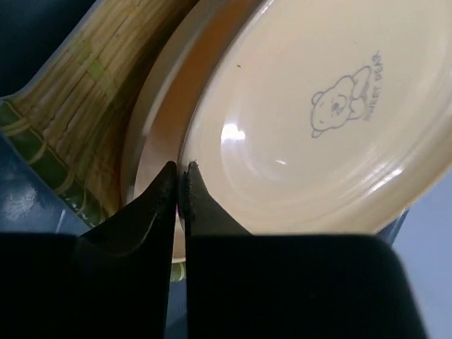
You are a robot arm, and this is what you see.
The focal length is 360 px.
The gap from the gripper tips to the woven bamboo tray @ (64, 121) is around 0.049 m.
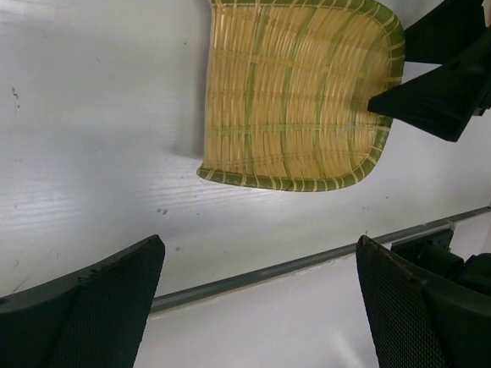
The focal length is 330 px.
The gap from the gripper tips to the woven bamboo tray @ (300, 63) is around 0.190 m.
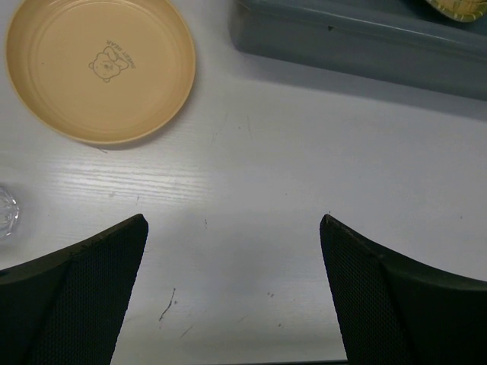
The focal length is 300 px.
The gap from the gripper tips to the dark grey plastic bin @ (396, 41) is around 0.267 m.
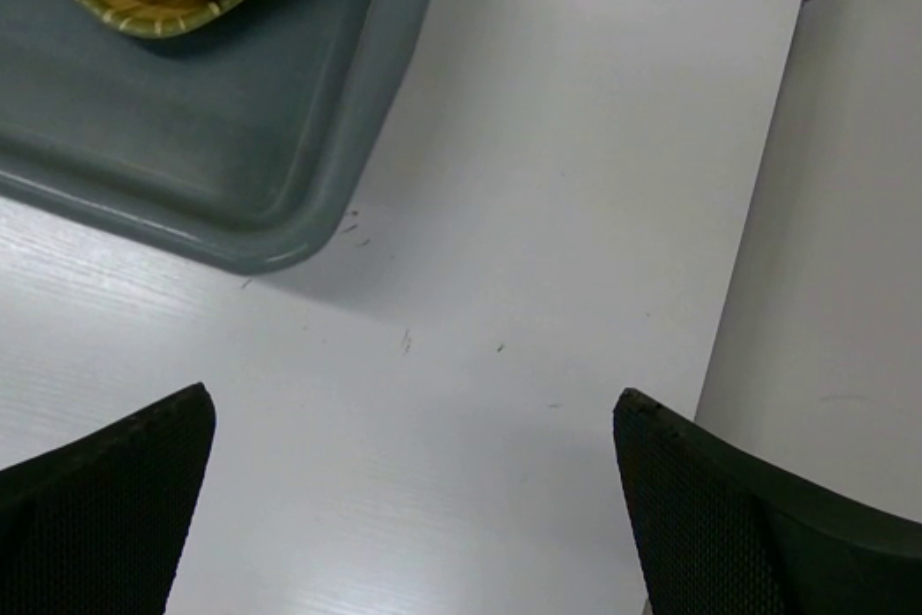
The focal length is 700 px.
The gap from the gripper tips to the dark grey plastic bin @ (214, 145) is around 0.370 m.
